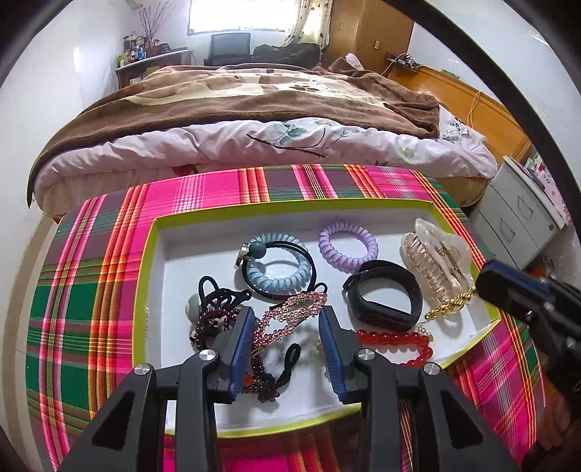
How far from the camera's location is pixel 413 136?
61.9 centimetres

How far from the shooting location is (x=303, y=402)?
116 mm

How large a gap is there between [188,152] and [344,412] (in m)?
0.523

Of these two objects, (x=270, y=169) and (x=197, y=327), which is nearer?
(x=197, y=327)

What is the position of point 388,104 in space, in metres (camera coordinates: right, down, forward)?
(0.531, -0.789, 0.894)

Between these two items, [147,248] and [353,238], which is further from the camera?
[353,238]

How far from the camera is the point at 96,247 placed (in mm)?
164

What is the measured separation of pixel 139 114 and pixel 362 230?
27.40 inches

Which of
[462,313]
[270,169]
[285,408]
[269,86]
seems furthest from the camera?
[269,86]

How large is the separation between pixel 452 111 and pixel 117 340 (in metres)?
1.853

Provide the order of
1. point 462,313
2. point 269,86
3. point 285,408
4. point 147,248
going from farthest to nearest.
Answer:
1. point 269,86
2. point 462,313
3. point 147,248
4. point 285,408

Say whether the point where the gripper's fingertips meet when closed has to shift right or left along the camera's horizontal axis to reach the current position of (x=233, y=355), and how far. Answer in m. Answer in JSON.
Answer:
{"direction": "left", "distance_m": 0.021}

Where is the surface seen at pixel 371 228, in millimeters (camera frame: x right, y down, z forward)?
(82, -25, 208)

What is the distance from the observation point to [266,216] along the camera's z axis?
0.587 feet

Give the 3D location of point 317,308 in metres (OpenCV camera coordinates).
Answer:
(0.017, 0.032, 0.128)

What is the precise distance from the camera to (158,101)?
52.5 centimetres

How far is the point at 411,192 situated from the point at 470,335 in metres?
0.209

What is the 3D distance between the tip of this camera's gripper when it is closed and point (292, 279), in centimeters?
3.4

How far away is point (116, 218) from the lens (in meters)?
0.189

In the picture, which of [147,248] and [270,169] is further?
[270,169]

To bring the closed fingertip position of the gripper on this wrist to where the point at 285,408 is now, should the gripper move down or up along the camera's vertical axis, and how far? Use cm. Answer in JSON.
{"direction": "down", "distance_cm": 6.0}

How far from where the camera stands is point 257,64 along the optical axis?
1.205m

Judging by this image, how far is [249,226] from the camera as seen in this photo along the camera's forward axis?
0.180 m

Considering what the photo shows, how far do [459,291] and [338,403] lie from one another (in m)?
0.127

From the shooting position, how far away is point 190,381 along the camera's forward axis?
61 millimetres

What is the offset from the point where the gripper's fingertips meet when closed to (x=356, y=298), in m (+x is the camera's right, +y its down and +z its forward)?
(0.047, -0.004, 0.016)

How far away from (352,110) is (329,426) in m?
0.907
